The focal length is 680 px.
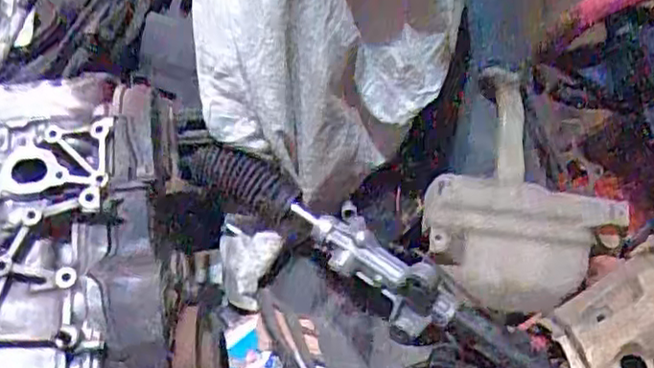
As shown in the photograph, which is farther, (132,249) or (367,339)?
(367,339)

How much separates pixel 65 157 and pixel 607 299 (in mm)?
692

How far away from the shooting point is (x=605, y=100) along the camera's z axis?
948 millimetres

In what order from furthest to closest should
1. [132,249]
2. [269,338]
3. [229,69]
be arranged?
[269,338] > [229,69] > [132,249]

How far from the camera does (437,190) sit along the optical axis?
102.1 centimetres

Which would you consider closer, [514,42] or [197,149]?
[514,42]

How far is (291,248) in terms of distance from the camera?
1015 millimetres

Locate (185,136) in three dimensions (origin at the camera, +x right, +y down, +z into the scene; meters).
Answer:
(-0.206, -0.069, 0.992)

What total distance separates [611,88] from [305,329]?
547 mm

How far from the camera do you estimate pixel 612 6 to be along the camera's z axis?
0.791 meters

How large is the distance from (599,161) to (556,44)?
0.258m

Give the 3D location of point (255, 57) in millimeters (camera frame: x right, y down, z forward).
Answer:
(-90, -159, 856)

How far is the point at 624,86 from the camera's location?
36.14 inches

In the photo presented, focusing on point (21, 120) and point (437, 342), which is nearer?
point (21, 120)

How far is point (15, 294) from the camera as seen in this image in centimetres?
73.2

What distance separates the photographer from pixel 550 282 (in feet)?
3.361

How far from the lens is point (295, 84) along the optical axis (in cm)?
89.1

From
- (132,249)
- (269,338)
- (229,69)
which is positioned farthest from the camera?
(269,338)

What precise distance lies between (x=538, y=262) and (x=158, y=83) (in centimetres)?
62.5

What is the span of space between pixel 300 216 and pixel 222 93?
0.205 metres

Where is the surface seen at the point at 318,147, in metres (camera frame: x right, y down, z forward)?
(-0.012, -0.056, 1.037)

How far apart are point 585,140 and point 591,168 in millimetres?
55

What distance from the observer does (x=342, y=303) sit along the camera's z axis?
1003 mm
